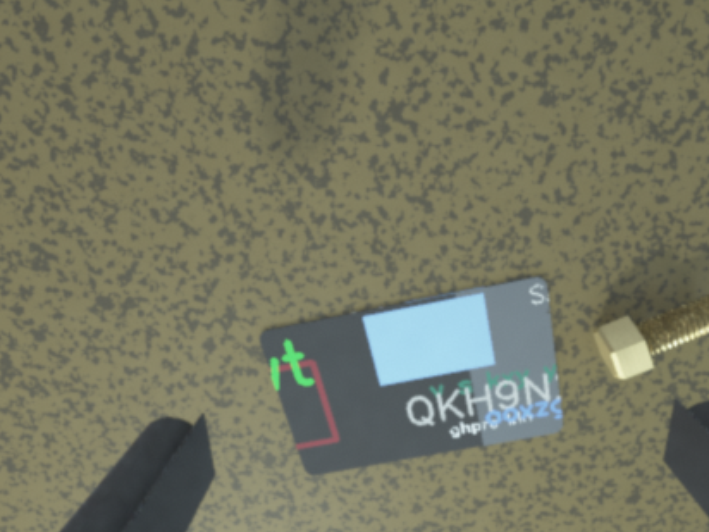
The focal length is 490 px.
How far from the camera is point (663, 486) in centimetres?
15.2

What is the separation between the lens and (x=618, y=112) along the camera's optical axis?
123mm

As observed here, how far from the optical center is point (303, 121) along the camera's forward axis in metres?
0.132

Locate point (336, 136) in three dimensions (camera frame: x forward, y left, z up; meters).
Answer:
(0.132, 0.004, 0.033)

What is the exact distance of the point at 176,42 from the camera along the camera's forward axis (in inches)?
5.14

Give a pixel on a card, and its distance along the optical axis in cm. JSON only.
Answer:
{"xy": [419, 376], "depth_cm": 14.8}

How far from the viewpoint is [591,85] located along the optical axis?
0.122 metres

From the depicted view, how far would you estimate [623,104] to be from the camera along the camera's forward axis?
0.400 feet

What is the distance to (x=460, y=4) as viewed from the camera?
0.396 ft

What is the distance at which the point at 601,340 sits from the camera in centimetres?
13.1

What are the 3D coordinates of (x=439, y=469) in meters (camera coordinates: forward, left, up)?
(0.158, -0.029, -0.068)

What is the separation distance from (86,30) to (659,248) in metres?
0.158

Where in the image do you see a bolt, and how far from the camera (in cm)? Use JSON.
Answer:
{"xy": [656, 334], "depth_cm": 12.7}
